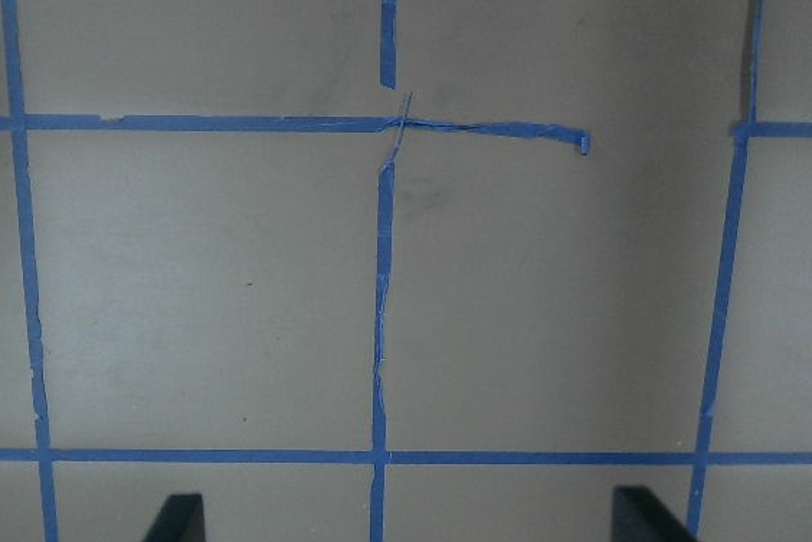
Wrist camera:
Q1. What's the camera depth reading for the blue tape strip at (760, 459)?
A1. 49.5 cm

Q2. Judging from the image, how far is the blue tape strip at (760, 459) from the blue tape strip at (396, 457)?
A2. 27.1 cm

